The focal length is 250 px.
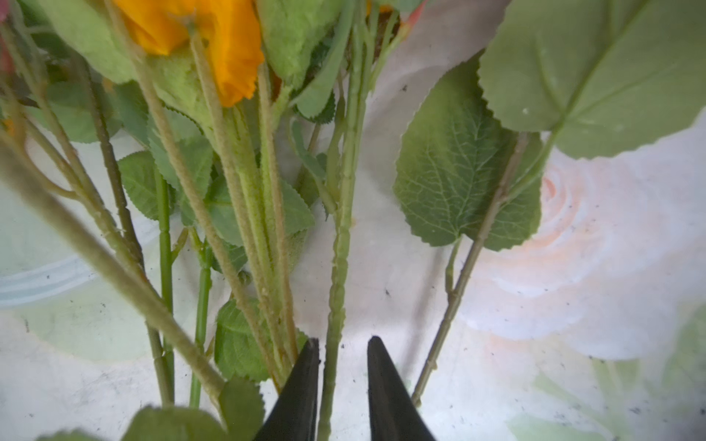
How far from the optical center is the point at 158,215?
138 millimetres

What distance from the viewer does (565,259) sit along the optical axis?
11.5 centimetres

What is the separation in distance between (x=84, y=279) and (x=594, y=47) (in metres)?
0.262

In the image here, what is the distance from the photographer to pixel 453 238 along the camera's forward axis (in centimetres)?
10.9

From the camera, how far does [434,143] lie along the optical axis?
0.102 m

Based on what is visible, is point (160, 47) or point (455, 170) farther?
point (455, 170)

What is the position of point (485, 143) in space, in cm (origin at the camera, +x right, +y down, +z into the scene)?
(5.8, -2.6, 10.1)

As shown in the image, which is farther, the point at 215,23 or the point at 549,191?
the point at 549,191

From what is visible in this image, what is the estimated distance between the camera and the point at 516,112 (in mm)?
93

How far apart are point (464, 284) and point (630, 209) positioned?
8.0cm

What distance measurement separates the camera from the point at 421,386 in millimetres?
123

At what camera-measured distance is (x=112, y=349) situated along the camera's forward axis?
0.489 feet

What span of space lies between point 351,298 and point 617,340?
121 mm

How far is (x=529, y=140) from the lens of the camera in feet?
0.316

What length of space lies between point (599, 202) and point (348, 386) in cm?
14.6

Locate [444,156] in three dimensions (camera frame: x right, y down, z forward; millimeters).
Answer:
(41, -22, 102)

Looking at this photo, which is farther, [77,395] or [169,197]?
[77,395]

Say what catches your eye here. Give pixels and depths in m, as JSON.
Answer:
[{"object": "veined leaf", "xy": [458, 171], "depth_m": 0.102}]
